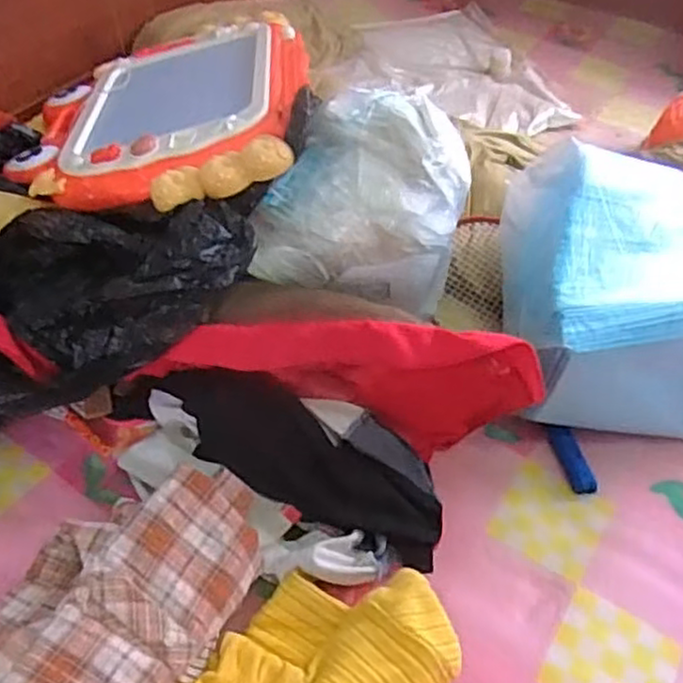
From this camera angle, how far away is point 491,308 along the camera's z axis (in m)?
0.942

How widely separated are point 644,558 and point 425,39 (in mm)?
1184

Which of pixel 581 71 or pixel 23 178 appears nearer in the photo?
pixel 23 178

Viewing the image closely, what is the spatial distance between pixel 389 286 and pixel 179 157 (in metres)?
0.278

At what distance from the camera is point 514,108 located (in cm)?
134.4

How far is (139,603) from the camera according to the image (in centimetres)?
58.7

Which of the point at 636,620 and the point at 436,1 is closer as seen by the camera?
the point at 636,620

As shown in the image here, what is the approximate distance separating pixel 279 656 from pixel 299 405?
24.6 centimetres

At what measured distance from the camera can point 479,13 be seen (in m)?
1.622

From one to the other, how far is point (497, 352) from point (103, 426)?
456 mm

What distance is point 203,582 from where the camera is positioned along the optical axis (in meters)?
0.610

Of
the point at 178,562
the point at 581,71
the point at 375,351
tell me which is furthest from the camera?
the point at 581,71

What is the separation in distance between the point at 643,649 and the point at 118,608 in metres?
0.494

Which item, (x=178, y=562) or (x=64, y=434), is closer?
(x=178, y=562)

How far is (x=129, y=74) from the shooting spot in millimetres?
1039

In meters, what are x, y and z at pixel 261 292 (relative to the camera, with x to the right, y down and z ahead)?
(-0.085, -0.052, 0.737)

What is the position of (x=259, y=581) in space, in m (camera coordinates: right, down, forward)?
(-0.082, 0.241, 0.700)

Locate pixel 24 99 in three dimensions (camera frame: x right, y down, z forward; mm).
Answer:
(-482, -369, 1066)

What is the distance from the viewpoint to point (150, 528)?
62.7cm

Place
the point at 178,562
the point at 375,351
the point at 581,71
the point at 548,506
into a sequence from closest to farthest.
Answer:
the point at 178,562
the point at 375,351
the point at 548,506
the point at 581,71

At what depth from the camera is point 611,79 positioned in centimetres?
152.4

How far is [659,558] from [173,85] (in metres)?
0.885

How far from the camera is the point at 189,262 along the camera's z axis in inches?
26.76
